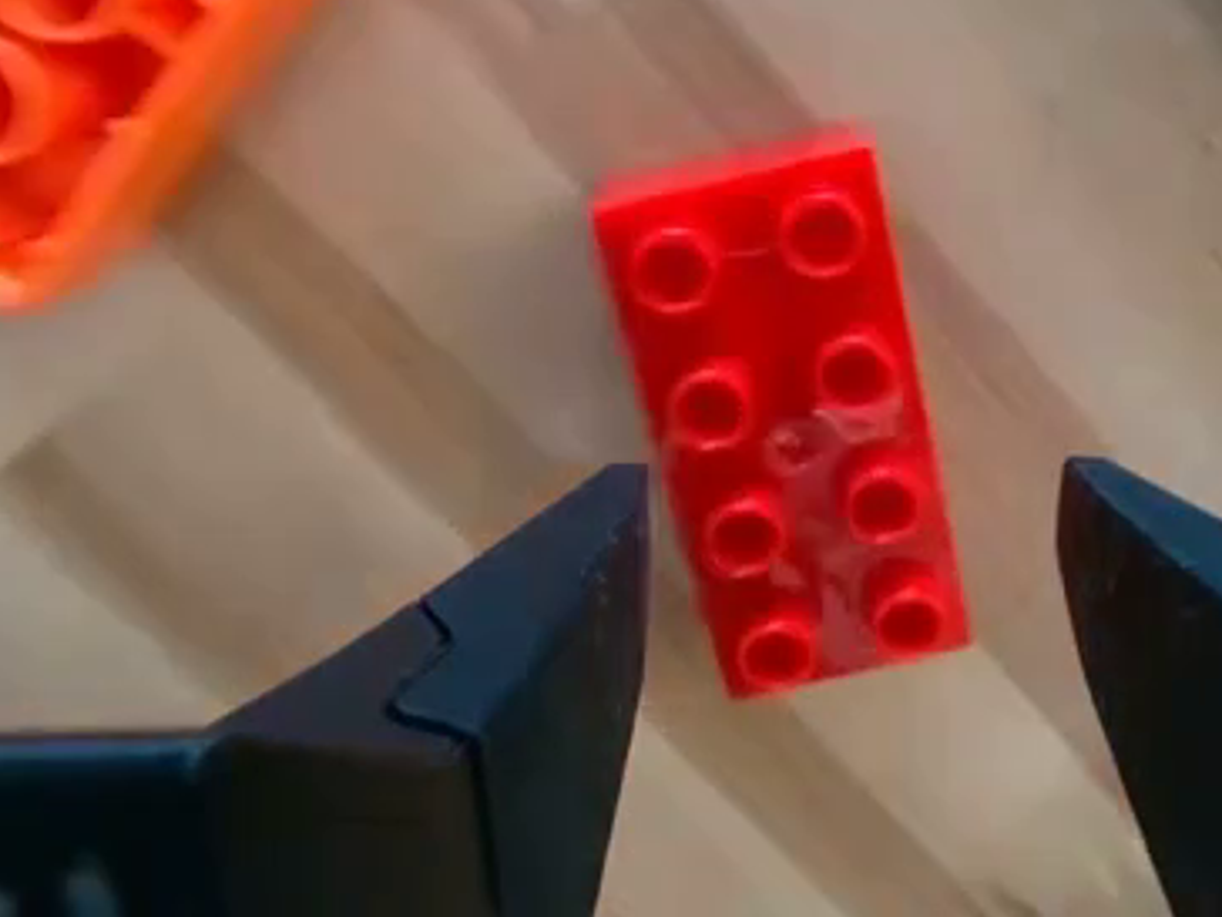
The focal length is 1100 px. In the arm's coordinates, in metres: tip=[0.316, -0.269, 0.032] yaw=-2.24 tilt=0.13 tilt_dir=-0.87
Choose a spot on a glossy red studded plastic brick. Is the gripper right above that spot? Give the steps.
Glossy red studded plastic brick: pixel (746, 236)
Spot straight below the gripper: (847, 449)
Error right in the picture ≈ -0.011 m
Error up in the picture ≈ 0.024 m
Picture right, in the arm's axes = (cos(yaw), sin(yaw)) = (cos(-2.24), sin(-2.24)) = (-0.620, -0.784)
Picture up, in the arm's axes = (-sin(yaw), cos(yaw)) = (0.784, -0.620)
Move = error right × picture right + error up × picture up = -0.011 × (-0.620, -0.784) + 0.024 × (0.784, -0.620) = (0.026, -0.006) m
Goal = tip + move = (0.316, -0.269) + (0.026, -0.006) = (0.342, -0.275) m
Length of the move = √(0.026² + (-0.006)²) = 0.027 m
Lined up (within 0.02 m)? 0.027 ≥ 0.02, so no
